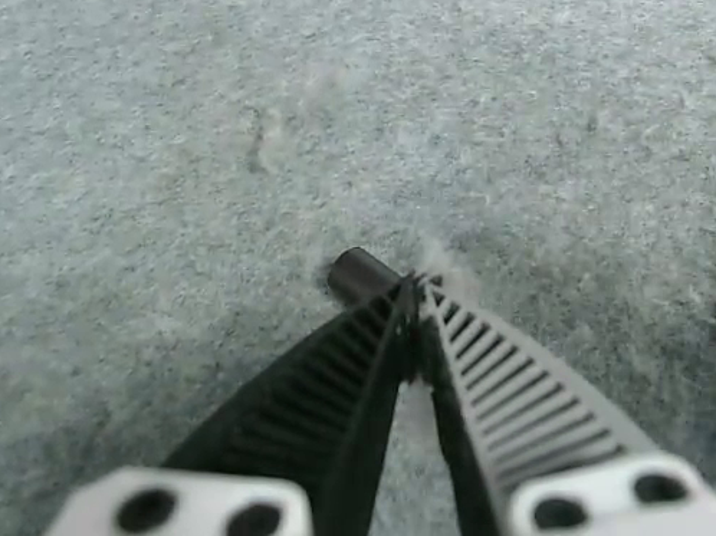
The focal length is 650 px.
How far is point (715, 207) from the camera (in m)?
0.244
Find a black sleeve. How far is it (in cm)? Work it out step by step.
Position in the image: (361, 273)
Endpoints: (339, 300), (379, 261)
Span in the image = sqrt((379 - 339)^2 + (300 - 261)^2) = 56 px
Actual span: about 1.9 cm
Depth = focal length * actual span / span in the image = 650 * 1.9 / 56 = 22.1 cm
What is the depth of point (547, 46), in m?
0.320
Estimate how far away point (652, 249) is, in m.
0.233
